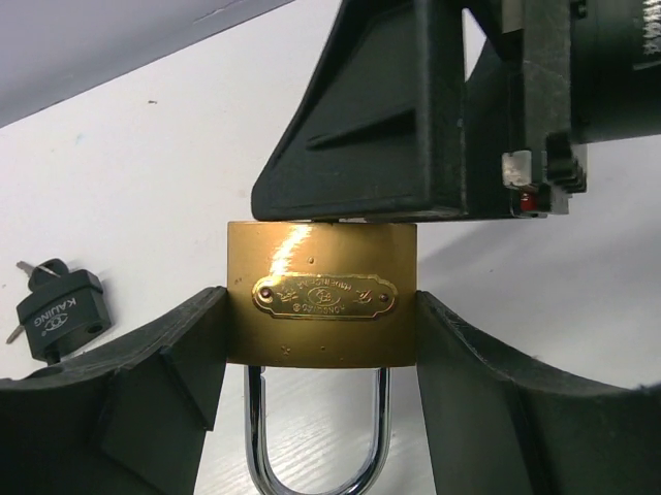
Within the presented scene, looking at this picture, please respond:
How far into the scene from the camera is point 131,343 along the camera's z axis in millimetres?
91

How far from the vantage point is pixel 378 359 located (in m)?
0.137

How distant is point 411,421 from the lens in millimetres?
239

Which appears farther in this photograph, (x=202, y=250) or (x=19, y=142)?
(x=19, y=142)

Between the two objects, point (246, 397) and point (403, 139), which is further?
point (246, 397)

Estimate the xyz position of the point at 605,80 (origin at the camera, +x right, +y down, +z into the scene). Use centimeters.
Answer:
(7.1, -4.4, 10.4)

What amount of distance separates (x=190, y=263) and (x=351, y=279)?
223 millimetres

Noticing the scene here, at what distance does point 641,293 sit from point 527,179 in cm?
21.2

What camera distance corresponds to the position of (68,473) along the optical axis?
0.203 ft

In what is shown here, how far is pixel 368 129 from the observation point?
0.362ft

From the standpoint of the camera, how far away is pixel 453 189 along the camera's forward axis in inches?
3.75

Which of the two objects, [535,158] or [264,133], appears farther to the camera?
[264,133]

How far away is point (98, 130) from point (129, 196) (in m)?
0.114

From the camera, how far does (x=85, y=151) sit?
0.413 meters

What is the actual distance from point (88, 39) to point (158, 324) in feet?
1.666

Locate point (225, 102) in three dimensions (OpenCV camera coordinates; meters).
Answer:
(-0.111, -0.151, 0.408)

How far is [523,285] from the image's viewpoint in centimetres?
26.6

